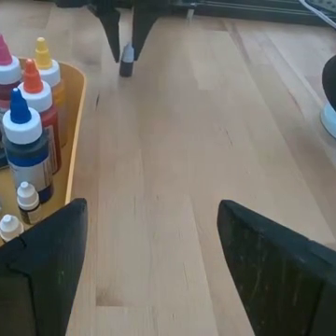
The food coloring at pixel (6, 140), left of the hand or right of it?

To bring the tool in line with the food coloring at pixel (6, 140), nudge it left.

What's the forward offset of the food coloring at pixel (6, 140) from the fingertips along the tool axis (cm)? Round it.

To be level with the food coloring at pixel (6, 140), the gripper must still advance 12 centimeters.

